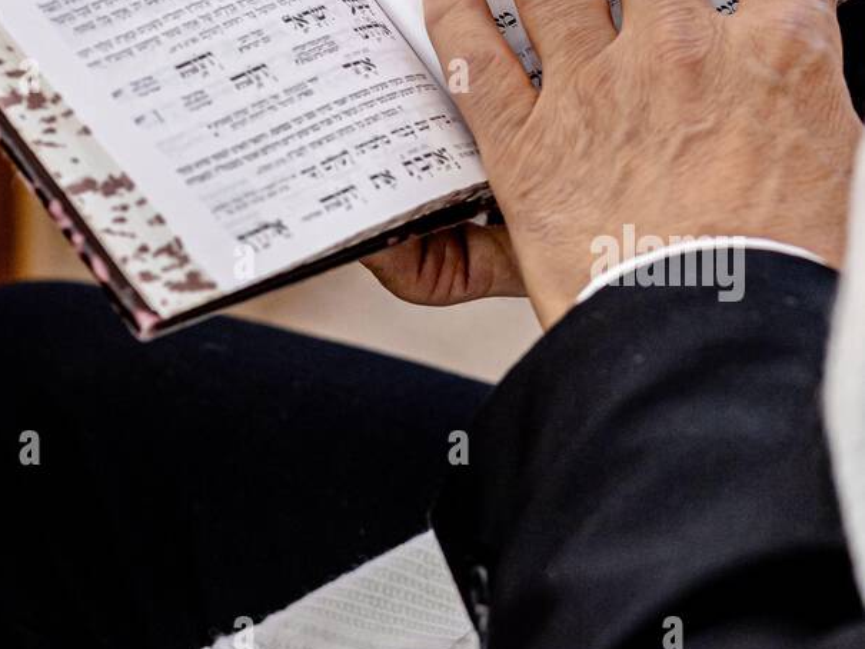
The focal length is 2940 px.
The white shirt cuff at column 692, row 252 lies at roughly 84.3 cm from the camera.
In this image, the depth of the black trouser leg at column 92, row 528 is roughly 104.8 cm.
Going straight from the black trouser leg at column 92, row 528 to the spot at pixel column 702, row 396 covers 29.9 cm.
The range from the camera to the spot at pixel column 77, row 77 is 88.0 cm.
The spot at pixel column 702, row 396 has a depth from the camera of 82.5 cm.
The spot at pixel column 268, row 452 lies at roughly 106.3 cm from the camera.
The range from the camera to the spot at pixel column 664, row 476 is 81.5 cm.
